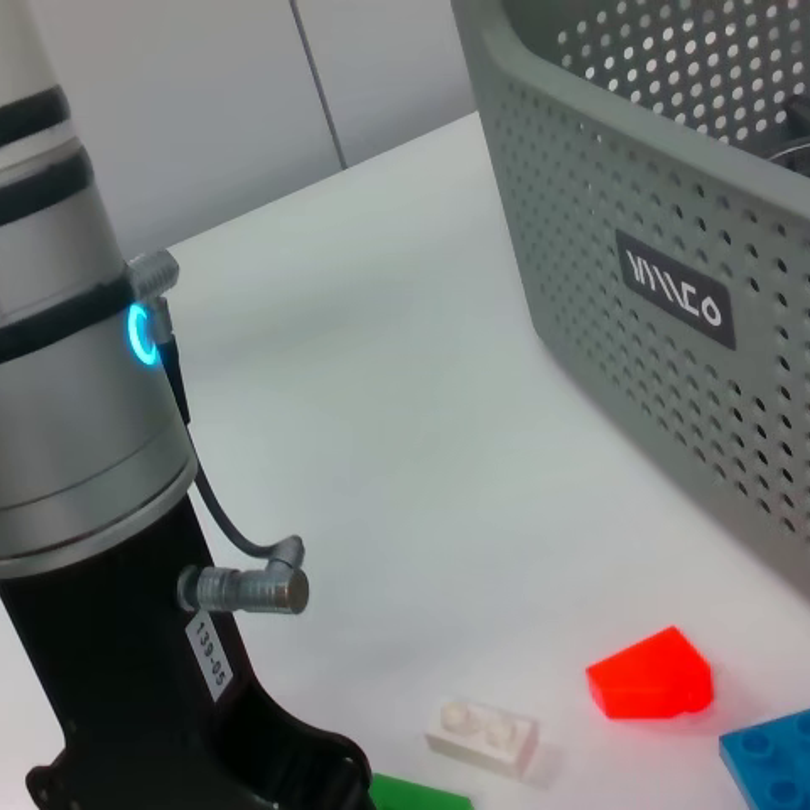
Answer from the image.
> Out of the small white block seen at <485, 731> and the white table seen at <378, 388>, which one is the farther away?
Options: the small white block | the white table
the white table
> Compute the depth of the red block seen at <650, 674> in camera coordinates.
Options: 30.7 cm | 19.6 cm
30.7 cm
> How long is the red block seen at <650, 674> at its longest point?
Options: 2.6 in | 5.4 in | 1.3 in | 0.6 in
1.3 in
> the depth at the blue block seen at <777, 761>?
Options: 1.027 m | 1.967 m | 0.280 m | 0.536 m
0.280 m
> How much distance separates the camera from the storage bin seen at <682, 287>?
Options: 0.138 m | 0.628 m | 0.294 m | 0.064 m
0.294 m
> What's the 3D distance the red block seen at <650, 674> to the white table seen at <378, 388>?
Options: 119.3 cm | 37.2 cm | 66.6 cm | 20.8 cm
20.8 cm
